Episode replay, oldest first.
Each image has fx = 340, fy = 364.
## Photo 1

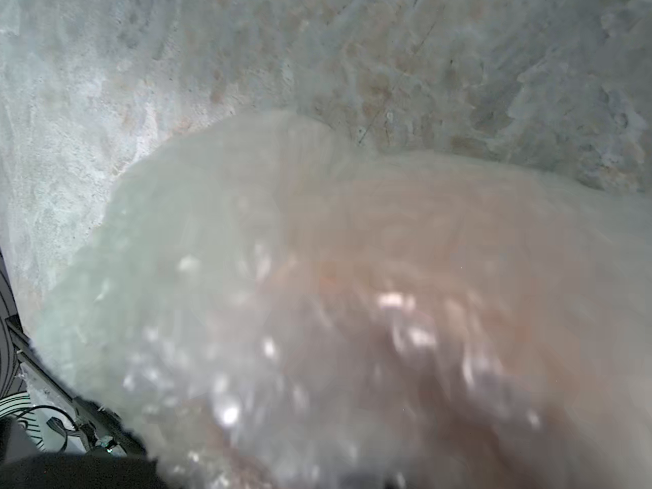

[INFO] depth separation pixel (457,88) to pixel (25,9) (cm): 16
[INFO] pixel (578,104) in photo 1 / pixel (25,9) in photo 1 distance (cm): 38
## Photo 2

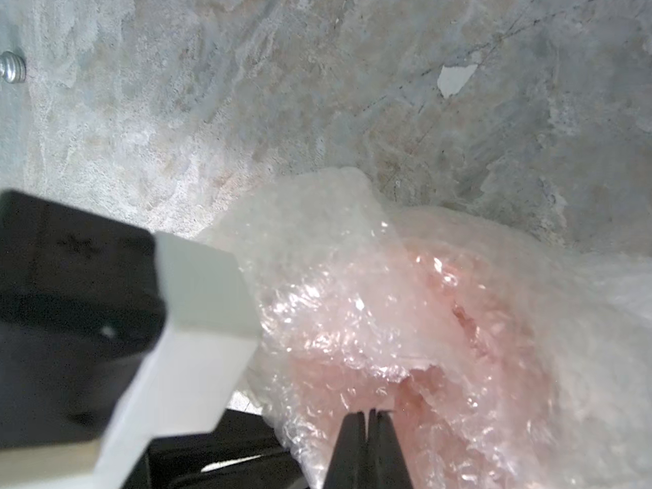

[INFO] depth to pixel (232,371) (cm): 7
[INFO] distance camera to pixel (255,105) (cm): 24
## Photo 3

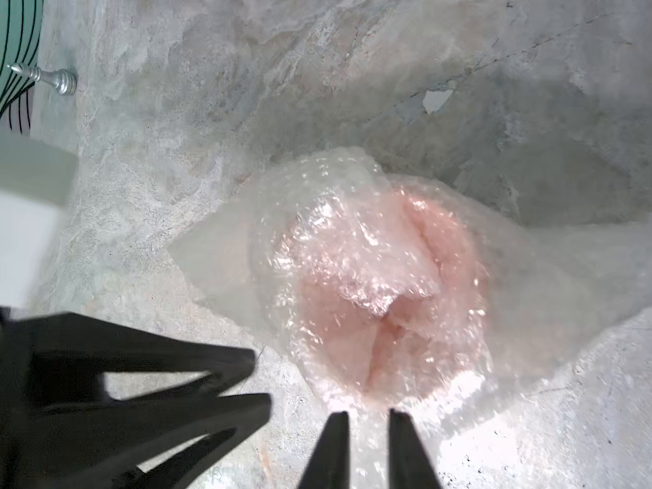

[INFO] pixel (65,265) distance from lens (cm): 47
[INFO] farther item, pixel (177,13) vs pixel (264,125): pixel (177,13)
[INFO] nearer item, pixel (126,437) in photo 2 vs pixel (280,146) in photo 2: pixel (126,437) in photo 2
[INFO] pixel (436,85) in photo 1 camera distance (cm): 13
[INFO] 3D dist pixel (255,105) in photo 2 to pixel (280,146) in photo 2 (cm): 3
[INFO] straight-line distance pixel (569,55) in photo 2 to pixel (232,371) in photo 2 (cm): 19
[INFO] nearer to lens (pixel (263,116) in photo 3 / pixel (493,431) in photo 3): pixel (493,431) in photo 3
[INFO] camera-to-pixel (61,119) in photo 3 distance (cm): 47
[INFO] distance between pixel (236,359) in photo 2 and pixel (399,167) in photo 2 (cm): 15
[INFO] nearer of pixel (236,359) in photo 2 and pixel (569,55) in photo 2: pixel (236,359) in photo 2
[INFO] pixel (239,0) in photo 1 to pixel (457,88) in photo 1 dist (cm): 12
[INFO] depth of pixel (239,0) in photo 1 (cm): 17
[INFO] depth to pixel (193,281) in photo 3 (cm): 34
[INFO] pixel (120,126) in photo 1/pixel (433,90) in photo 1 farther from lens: pixel (120,126) in photo 1
